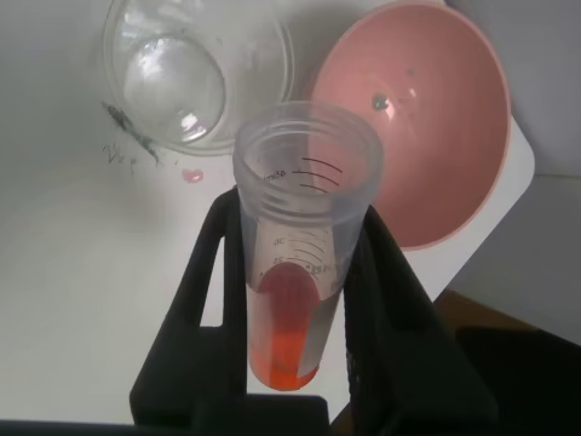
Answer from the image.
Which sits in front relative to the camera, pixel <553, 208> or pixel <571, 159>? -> pixel <571, 159>
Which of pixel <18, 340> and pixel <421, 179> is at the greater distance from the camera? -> pixel <421, 179>
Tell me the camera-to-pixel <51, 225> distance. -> 23.9 cm
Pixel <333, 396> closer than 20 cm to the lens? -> no
